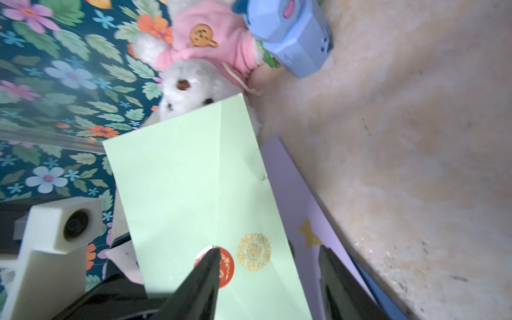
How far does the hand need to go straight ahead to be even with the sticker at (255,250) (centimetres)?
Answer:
roughly 2 centimetres
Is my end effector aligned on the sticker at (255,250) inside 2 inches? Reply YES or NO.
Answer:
YES
